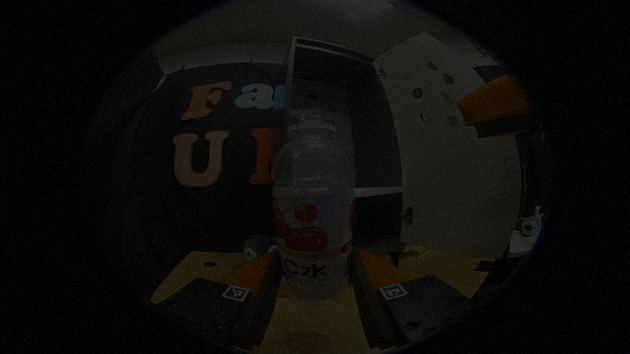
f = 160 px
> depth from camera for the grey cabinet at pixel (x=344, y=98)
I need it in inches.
29.6
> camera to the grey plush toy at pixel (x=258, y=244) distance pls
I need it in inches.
13.8
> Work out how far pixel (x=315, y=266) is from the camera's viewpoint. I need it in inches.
3.8
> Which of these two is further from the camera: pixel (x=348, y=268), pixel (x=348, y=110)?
pixel (x=348, y=110)
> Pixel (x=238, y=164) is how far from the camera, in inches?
26.6
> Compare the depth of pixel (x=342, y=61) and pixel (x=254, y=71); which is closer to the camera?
pixel (x=342, y=61)
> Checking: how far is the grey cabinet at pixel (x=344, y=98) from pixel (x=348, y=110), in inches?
3.5
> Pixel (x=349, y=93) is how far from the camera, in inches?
28.4
